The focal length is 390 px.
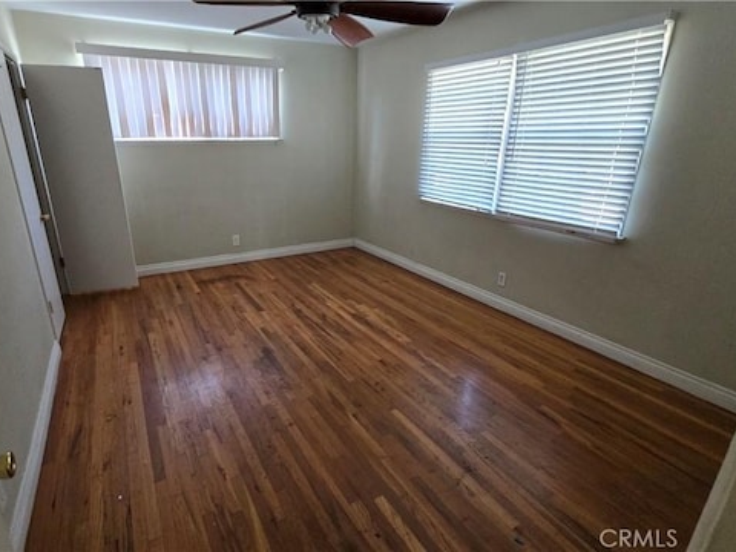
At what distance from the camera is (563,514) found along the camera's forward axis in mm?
1653

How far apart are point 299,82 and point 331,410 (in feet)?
12.1

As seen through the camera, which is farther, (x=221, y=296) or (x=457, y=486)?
(x=221, y=296)

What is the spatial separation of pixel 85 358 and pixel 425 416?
223 cm

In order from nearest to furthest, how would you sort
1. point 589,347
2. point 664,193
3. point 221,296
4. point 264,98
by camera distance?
point 664,193 → point 589,347 → point 221,296 → point 264,98

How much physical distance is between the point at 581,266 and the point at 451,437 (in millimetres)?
1649

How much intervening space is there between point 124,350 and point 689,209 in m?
3.56

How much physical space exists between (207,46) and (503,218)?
3.21 meters

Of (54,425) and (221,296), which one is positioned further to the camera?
(221,296)

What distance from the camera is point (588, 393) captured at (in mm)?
2432

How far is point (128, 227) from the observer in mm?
3399

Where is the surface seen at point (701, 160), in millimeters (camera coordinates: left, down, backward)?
(-1747, -615, -2317)

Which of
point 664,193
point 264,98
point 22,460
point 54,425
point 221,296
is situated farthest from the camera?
point 264,98

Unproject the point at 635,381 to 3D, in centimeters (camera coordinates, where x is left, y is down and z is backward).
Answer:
(-160, 64, -260)

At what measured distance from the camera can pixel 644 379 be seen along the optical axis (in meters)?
2.62

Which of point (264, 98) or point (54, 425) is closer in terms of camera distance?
point (54, 425)

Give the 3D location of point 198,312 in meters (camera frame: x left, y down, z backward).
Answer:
(1.45, 0.31, -3.17)

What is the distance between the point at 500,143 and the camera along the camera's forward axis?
3.28 metres

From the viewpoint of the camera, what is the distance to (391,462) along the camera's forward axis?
1.81 metres

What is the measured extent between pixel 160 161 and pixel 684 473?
4.40 m

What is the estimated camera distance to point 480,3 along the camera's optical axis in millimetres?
3147

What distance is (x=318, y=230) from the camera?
5.01 meters

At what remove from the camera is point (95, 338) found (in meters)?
2.66
